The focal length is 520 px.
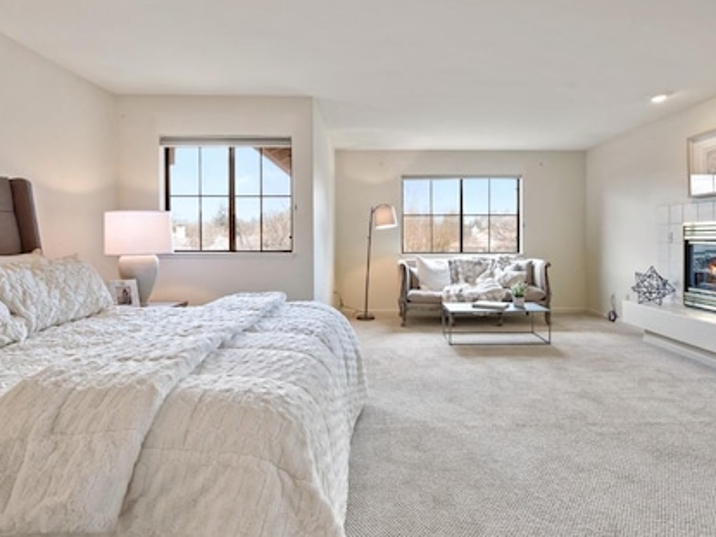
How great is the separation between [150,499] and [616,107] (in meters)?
5.11

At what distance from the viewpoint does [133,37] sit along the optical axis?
127 inches

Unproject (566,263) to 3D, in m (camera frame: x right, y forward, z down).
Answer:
(2.98, 7.30, -0.08)

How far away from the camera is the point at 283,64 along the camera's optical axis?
3.69 m

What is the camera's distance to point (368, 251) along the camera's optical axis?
723 cm

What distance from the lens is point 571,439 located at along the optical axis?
2645 millimetres

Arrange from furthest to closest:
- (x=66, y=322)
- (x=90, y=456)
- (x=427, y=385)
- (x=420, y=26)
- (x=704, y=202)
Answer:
(x=704, y=202) → (x=427, y=385) → (x=420, y=26) → (x=66, y=322) → (x=90, y=456)

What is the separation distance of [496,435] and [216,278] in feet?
9.42

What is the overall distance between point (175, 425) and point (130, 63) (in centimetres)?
326

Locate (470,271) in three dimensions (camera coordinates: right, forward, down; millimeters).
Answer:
(1470, 6754, 38)

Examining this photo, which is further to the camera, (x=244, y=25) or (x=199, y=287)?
(x=199, y=287)

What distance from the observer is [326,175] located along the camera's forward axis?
6.02 meters

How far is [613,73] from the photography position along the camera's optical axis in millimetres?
3801

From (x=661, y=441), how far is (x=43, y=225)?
3960mm

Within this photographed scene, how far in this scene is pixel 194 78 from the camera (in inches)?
160

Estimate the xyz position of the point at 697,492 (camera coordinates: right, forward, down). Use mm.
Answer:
(1372, 2073, 902)

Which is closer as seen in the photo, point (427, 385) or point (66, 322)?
point (66, 322)

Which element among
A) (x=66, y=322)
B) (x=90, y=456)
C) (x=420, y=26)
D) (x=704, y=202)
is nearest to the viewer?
(x=90, y=456)

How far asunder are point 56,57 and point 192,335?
9.49 ft

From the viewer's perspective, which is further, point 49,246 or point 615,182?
point 615,182

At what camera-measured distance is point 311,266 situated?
180 inches

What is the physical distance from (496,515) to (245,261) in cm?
321

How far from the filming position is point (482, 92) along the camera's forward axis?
438cm
